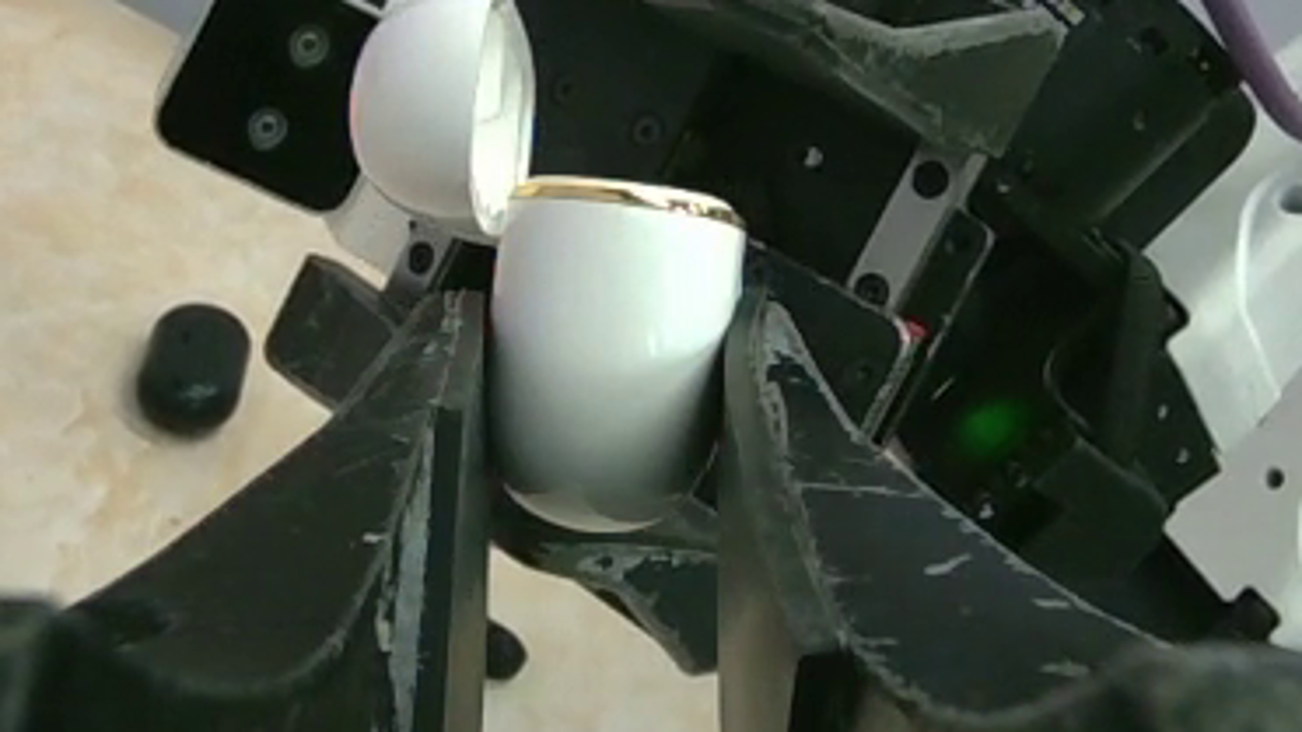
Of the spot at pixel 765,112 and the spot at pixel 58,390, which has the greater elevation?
the spot at pixel 765,112

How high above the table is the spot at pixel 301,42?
approx. 26.1 centimeters

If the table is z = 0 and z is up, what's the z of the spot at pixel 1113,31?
approx. 31.9 centimeters

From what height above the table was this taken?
approx. 39.0 centimeters

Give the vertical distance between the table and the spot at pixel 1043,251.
approx. 27.1 centimeters

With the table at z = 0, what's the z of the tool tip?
approx. 31.0 centimeters

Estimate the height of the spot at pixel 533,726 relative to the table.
approx. 0.0 centimeters

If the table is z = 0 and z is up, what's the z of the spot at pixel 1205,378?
approx. 24.8 centimeters

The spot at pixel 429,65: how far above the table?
approx. 33.2 centimeters

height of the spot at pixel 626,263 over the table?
approx. 32.7 centimeters

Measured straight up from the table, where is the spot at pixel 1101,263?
approx. 27.4 centimeters

